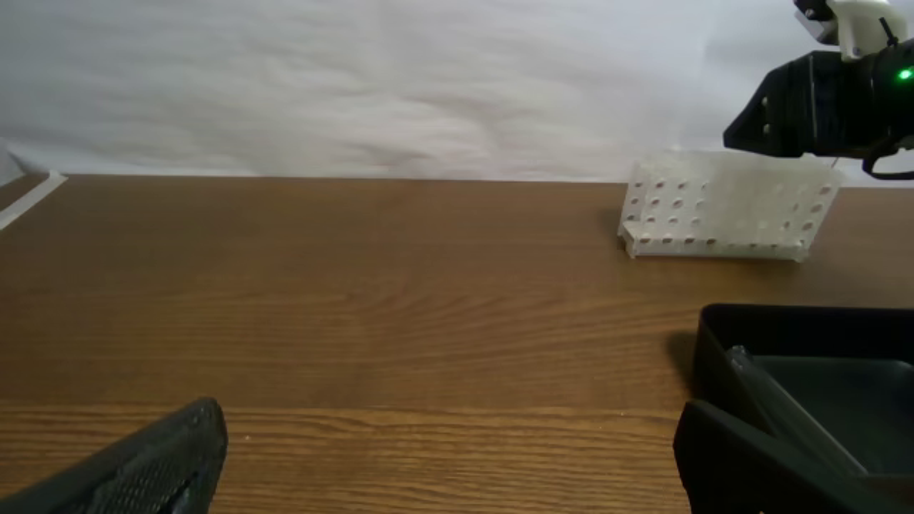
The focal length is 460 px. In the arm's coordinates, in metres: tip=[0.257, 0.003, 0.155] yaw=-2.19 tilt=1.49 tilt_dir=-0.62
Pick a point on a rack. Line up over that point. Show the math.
Rack: at (729, 210)
Going straight down, the gripper lands: below the picture
Error right in the picture ~ 0.251 m
Error up in the picture ~ 0.356 m
Picture right, in the arm's axes = (cos(yaw), sin(yaw)) = (cos(-2.19), sin(-2.19)) = (-0.580, -0.814)
Picture up, in the arm's axes = (-sin(yaw), cos(yaw)) = (0.814, -0.580)
Move = error right * picture right + error up * picture up = 0.251 * (-0.580, -0.814) + 0.356 * (0.814, -0.580) = (0.144, -0.411) m
New position = tip + move = (0.257, 0.003) + (0.144, -0.411) = (0.401, -0.408) m
Length of the move = sqrt(0.144**2 + (-0.411)**2) = 0.435 m
Already lined up (within 0.02 m)? 0.435 >= 0.02, so no
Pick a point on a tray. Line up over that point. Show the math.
Tray: at (820, 374)
Going straight down, the gripper lands: below the picture
Error right in the picture ~ 0.258 m
Error up in the picture ~ 0.190 m
Picture right, in the arm's axes = (cos(yaw), sin(yaw)) = (cos(-2.19), sin(-2.19)) = (-0.580, -0.814)
Picture up, in the arm's axes = (-sin(yaw), cos(yaw)) = (0.814, -0.580)
Move = error right * picture right + error up * picture up = 0.258 * (-0.580, -0.814) + 0.190 * (0.814, -0.580) = (0.005, -0.320) m
New position = tip + move = (0.257, 0.003) + (0.005, -0.320) = (0.262, -0.317) m
Length of the move = sqrt(0.005**2 + (-0.320)**2) = 0.320 m
Already lined up (within 0.02 m)? 0.320 >= 0.02, so no
